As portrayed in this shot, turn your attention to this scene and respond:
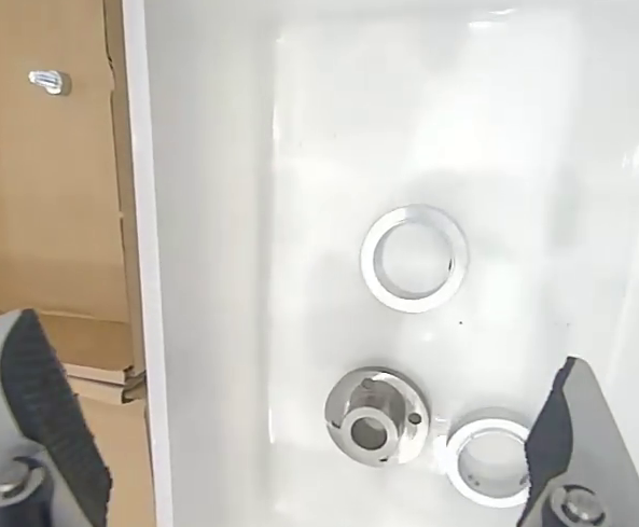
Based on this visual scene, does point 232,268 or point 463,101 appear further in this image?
point 232,268

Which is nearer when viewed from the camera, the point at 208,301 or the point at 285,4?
the point at 285,4

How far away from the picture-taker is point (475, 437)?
0.801ft

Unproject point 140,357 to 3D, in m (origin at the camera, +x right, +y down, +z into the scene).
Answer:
(-0.086, 0.044, 0.240)

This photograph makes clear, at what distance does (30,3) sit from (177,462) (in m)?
0.267

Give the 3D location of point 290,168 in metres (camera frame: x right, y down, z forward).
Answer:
(-0.015, -0.047, 0.267)

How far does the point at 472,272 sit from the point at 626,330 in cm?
7.2

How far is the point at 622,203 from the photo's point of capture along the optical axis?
0.227m

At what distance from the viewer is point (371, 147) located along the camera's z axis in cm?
25.4

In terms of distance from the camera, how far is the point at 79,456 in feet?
0.303

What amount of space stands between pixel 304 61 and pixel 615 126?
13.9cm

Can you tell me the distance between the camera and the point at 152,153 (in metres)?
0.184

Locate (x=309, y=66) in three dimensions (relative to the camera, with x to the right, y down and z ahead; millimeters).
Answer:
(-5, -92, 257)

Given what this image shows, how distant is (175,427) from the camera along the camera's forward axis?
0.208 metres

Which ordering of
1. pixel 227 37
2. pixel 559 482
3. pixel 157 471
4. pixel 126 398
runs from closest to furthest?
pixel 559 482 < pixel 157 471 < pixel 126 398 < pixel 227 37

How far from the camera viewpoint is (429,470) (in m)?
0.267

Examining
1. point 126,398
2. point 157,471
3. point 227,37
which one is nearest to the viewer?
point 157,471

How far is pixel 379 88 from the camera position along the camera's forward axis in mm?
249

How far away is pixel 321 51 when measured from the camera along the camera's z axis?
0.254 meters

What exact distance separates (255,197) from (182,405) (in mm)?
114

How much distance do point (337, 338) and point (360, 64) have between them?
132 mm

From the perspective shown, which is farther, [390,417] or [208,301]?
[208,301]

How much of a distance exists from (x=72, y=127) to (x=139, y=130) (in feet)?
0.486
